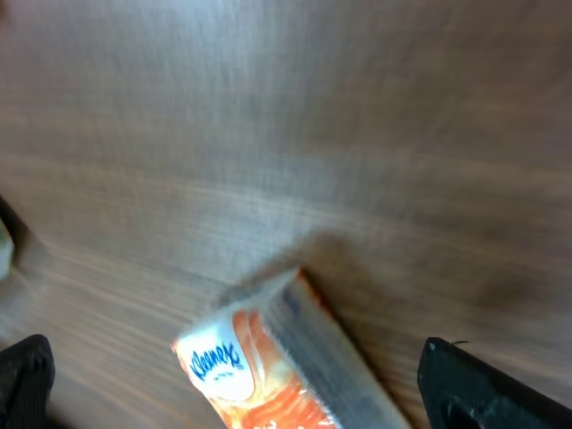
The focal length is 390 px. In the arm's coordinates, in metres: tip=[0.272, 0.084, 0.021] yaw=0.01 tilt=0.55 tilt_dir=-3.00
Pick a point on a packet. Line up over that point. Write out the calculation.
Packet: at (269, 359)
Where the gripper would land: (269, 311)
Offset right in the image: about 0.003 m
Offset up in the image: about -0.013 m
Image right, in the arm's axes = (cos(yaw), sin(yaw)) = (cos(0.01), sin(0.01)) = (1.000, 0.010)
Image up, in the arm's axes = (-sin(yaw), cos(yaw)) = (-0.010, 1.000)
Move = offset right * image right + offset up * image up = 0.003 * (1.000, 0.010) + (-0.013) * (-0.010, 1.000) = (0.003, -0.013) m
Target = tip + move = (0.272, 0.084) + (0.003, -0.013) = (0.275, 0.071) m
Distance to move = sqrt(0.003^2 + (-0.013)^2) = 0.013 m
Lined up before the move (within 0.02 m)? 0.013 < 0.02, so yes
